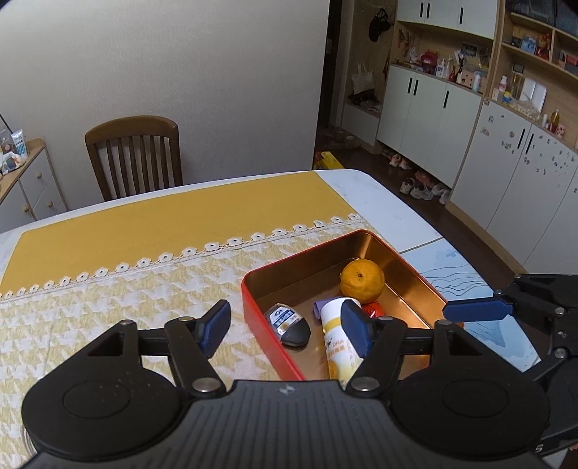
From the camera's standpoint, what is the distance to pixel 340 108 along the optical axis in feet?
9.309

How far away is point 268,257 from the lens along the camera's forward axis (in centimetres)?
38.6

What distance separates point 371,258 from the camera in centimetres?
35.7

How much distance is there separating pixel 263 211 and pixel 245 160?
0.881 m

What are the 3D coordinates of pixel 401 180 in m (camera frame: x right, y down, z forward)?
(1.024, -0.540, 2.221)

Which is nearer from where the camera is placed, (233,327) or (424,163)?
(233,327)

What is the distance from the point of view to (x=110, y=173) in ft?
3.232

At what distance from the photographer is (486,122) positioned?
4.480 ft

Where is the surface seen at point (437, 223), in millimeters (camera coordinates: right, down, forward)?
(1128, -131, 1792)

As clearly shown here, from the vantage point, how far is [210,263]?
368 millimetres

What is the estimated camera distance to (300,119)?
1.236 metres

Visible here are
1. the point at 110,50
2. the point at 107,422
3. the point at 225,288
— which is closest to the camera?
the point at 107,422

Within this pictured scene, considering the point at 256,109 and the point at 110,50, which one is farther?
the point at 256,109

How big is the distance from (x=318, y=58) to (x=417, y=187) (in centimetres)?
139.8

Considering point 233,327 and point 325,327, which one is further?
point 233,327

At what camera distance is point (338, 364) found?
225 millimetres

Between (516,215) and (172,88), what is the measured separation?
2131mm

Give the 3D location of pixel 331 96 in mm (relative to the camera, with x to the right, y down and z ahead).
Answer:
(533, -1691, 2821)

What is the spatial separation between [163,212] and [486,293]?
57.6 cm

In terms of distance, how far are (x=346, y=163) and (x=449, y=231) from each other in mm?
1114

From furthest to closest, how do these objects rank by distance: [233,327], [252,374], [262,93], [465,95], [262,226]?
[465,95] > [262,93] > [262,226] > [233,327] > [252,374]

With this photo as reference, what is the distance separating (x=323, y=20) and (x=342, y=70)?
1915 millimetres

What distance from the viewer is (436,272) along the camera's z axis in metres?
0.387
